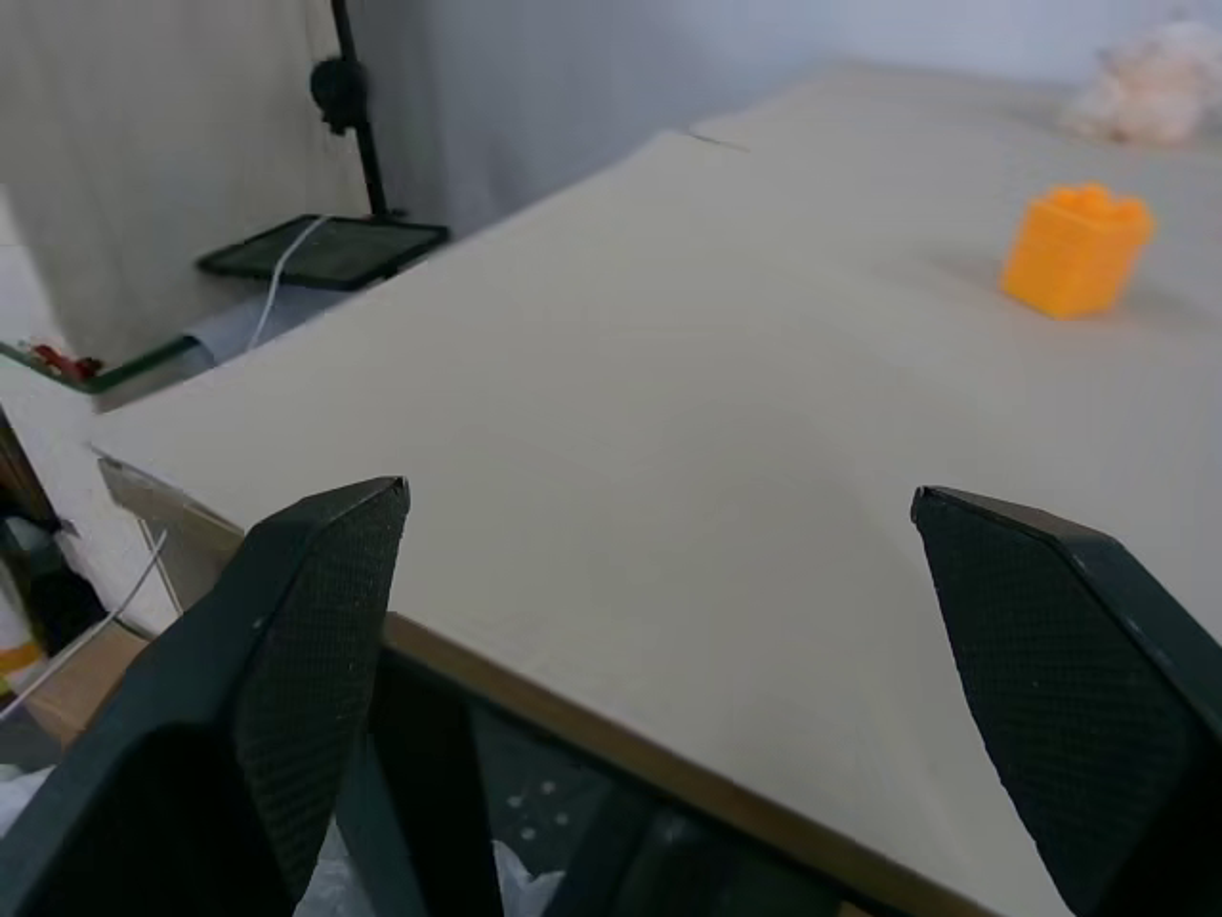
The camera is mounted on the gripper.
* **the orange-yellow cube at (1077, 249) - width:** 51 mm
